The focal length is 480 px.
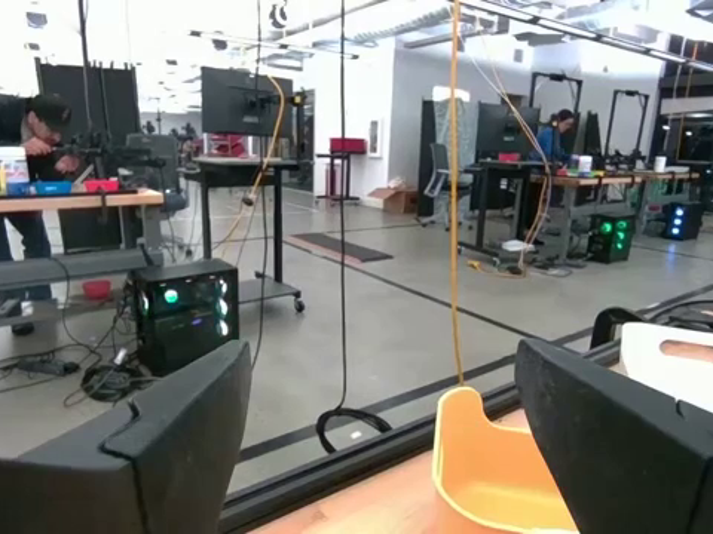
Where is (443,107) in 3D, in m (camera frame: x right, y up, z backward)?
(0.887, 1.645, -5.006)

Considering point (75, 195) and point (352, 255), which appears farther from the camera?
point (352, 255)

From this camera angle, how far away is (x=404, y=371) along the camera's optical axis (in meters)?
2.147

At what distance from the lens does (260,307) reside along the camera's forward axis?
274.6 centimetres

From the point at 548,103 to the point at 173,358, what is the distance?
4503 mm

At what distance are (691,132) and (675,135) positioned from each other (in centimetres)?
13.3

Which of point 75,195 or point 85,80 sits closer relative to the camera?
point 75,195

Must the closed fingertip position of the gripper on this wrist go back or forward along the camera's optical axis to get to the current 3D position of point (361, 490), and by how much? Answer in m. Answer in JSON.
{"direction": "forward", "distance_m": 0.243}

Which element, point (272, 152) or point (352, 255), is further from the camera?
point (352, 255)

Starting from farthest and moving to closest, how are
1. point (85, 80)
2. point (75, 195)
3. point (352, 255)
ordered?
point (352, 255), point (85, 80), point (75, 195)

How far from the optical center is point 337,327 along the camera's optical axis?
2.598m

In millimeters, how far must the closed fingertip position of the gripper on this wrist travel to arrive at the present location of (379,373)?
2063

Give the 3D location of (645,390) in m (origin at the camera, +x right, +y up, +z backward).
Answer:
(0.047, -0.020, -0.079)

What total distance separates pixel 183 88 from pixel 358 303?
8.847 feet

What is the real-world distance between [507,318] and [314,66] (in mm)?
3491

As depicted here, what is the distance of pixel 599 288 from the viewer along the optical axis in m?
3.334

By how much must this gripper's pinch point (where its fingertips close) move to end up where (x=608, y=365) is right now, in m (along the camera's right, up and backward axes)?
(0.281, -0.093, -0.447)

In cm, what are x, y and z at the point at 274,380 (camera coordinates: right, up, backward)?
(-35.4, -48.4, -203.1)

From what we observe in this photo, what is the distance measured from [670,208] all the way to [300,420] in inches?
179.10

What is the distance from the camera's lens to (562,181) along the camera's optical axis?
12.699 ft

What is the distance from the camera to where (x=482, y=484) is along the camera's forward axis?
361mm

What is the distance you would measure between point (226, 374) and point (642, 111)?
5.848 meters

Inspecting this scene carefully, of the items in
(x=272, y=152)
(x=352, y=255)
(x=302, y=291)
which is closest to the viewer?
(x=272, y=152)

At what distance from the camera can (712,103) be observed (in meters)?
4.758

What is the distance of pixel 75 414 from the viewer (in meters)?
1.656

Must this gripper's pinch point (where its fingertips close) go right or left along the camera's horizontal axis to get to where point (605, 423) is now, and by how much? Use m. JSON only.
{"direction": "right", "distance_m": 0.034}

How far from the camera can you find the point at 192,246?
3.146m
